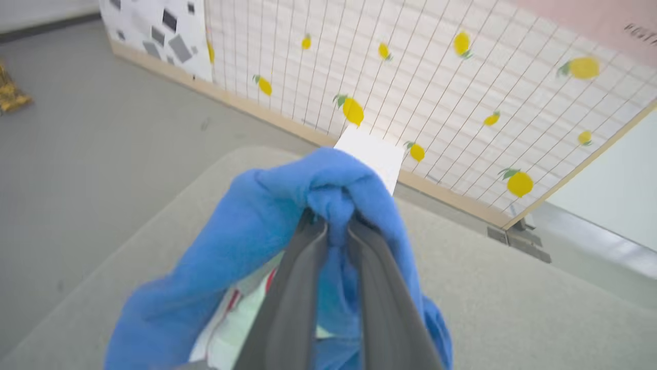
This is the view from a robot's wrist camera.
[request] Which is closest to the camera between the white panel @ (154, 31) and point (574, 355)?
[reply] point (574, 355)
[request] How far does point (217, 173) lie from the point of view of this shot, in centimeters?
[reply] 38 cm
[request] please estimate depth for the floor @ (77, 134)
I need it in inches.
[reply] 32 in
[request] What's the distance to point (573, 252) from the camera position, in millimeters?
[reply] 931 mm
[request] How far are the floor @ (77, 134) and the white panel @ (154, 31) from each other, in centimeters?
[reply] 49 cm
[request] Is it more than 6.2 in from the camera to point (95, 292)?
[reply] yes
